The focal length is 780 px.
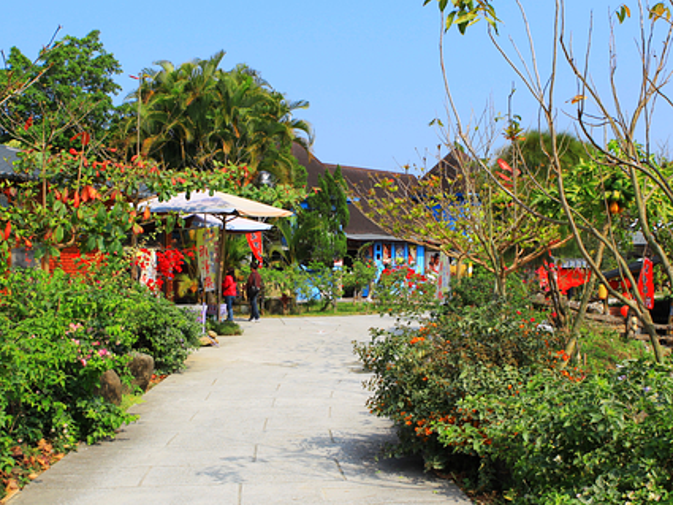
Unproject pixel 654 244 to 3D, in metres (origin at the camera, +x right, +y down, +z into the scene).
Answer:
(1.75, -0.04, 4.27)

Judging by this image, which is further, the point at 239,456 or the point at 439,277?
the point at 439,277

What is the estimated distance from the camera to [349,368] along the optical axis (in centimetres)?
1276

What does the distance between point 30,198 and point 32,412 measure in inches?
87.9

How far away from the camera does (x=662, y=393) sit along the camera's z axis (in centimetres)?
342

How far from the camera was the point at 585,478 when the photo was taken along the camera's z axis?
3280mm

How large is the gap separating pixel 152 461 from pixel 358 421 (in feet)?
8.32

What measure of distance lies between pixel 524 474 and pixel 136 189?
5.99 meters

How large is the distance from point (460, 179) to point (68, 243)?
8317mm

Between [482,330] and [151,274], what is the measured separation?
34.8 feet

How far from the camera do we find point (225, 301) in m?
20.0

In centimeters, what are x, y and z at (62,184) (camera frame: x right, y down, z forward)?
(-282, -70, 804)

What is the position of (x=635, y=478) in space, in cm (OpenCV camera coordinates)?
(119, 90, 306)

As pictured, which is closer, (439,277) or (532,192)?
(532,192)

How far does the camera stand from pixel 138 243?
1272cm

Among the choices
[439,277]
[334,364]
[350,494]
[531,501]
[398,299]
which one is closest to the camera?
[531,501]

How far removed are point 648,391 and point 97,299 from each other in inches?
189

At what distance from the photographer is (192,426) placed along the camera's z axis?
26.2ft

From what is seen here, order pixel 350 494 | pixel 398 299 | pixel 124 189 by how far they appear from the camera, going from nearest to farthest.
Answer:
1. pixel 350 494
2. pixel 124 189
3. pixel 398 299

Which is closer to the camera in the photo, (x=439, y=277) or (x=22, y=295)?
(x=22, y=295)

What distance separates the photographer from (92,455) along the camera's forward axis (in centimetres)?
679

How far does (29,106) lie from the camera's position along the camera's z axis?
27396 millimetres

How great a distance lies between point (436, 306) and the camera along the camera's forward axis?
897cm
